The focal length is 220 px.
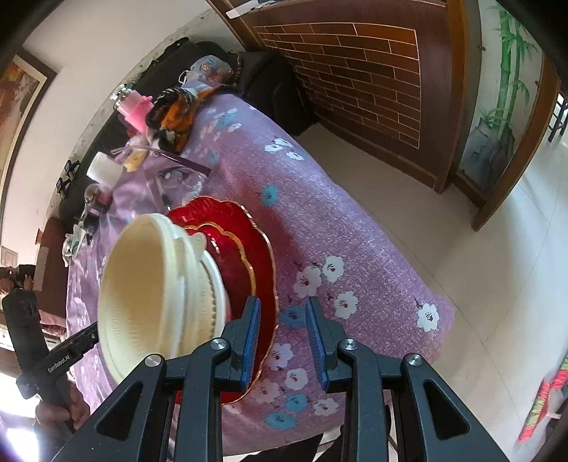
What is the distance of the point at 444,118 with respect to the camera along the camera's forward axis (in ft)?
1.524

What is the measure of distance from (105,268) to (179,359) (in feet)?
0.569

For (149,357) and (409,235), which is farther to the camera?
(409,235)

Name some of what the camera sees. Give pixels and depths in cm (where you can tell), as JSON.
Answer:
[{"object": "bowl", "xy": [149, 295]}, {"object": "plate", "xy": [248, 248], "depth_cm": 17.8}, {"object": "table", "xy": [390, 290], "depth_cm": 14.4}]

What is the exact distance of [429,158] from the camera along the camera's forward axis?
27.14 inches

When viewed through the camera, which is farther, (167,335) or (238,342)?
(167,335)

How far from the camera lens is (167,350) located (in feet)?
0.339

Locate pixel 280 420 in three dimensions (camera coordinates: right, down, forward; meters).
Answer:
(0.000, 0.151, 0.142)

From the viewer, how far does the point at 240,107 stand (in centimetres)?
32.2

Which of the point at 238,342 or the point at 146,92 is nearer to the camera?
the point at 238,342

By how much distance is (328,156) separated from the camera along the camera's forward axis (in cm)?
111.7

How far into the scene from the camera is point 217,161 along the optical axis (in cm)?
28.0

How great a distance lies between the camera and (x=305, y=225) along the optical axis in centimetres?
18.3

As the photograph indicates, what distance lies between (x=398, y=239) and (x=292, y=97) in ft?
3.064

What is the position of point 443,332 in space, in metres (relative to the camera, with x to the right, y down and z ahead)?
(0.128, 0.069, 0.126)

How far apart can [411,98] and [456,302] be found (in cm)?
78.6

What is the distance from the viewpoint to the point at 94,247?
45.6 centimetres

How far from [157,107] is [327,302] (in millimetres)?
460
